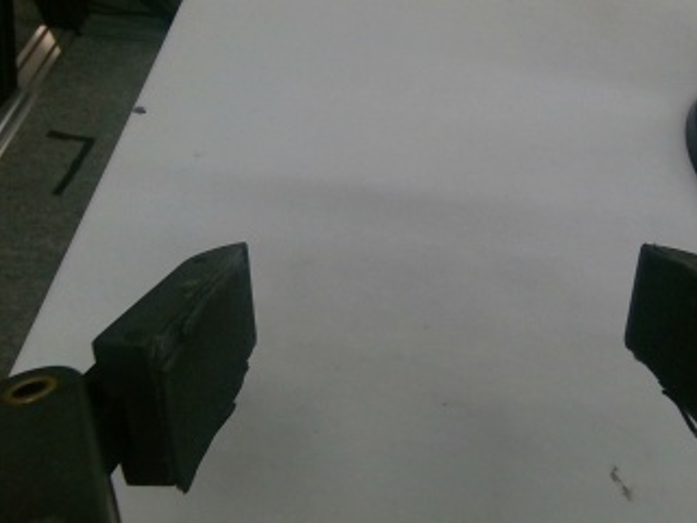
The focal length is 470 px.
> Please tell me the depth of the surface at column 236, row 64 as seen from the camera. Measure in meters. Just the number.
0.196
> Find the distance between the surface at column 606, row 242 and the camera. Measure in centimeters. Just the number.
15.8
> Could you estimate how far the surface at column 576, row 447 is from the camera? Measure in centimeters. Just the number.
12.1
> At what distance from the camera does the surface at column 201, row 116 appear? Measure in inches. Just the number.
7.1
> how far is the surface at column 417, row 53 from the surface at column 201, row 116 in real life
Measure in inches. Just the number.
3.8
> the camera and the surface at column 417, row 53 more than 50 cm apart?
no
